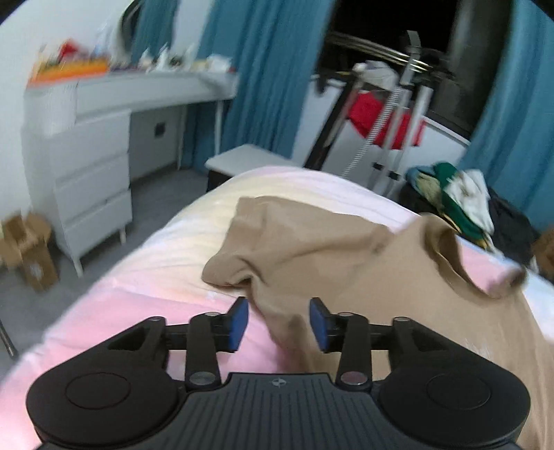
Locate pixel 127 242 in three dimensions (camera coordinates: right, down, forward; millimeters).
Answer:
(-752, 11, 1138)

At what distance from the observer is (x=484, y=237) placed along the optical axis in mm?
931

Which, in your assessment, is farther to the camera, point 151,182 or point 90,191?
point 151,182

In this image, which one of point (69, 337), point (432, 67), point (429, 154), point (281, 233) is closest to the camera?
point (69, 337)

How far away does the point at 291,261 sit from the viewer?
0.806 feet

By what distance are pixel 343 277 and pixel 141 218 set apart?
1.359 meters

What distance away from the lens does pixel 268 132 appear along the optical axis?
1580mm

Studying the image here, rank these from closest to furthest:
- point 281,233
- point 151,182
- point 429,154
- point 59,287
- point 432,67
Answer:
point 281,233
point 432,67
point 59,287
point 429,154
point 151,182

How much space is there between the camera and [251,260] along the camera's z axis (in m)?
0.235

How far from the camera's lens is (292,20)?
1.166 metres

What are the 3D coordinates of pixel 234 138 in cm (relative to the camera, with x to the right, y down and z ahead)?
(-30.2, -69.7, 167.8)

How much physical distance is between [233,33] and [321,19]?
59.2cm

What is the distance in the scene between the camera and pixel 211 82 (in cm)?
119.1

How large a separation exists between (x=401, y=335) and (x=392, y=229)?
0.346m

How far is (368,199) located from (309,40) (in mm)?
1366

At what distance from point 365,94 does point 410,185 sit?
568 mm

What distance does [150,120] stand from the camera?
4.519 ft

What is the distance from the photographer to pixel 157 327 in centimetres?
8.7

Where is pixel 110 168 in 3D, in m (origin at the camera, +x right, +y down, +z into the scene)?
(-0.652, -0.278, 0.824)

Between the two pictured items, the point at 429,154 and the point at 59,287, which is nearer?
the point at 59,287

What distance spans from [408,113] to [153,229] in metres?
1.414

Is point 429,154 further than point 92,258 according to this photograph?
Yes

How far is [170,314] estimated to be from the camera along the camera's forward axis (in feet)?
0.655
